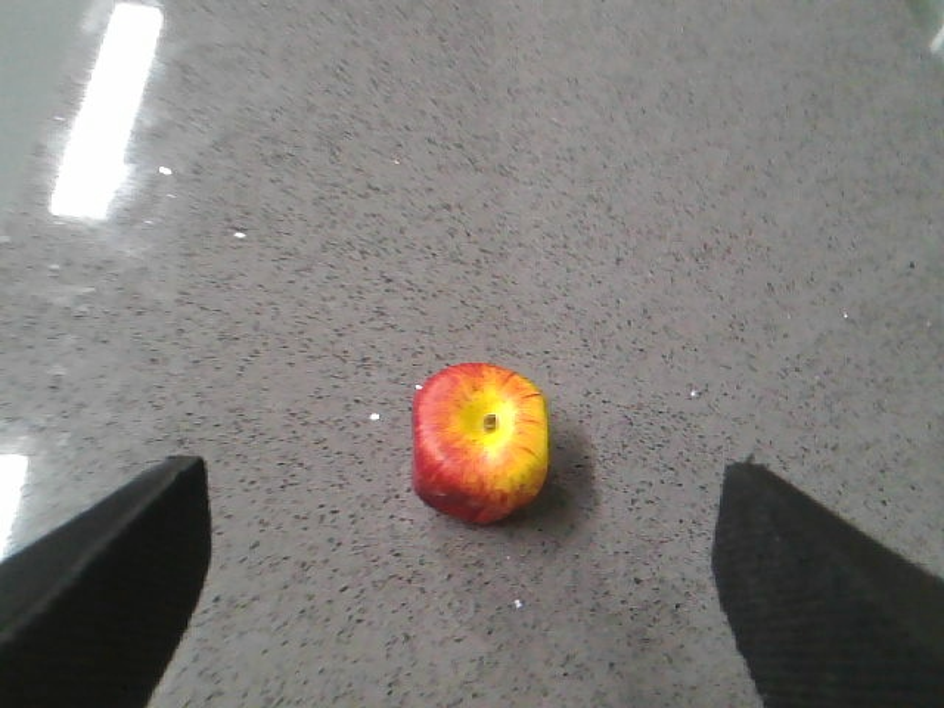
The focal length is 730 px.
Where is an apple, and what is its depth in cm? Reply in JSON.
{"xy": [480, 413], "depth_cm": 32.2}
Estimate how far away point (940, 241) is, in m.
0.503
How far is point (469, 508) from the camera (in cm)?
32.3
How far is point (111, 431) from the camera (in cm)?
35.9
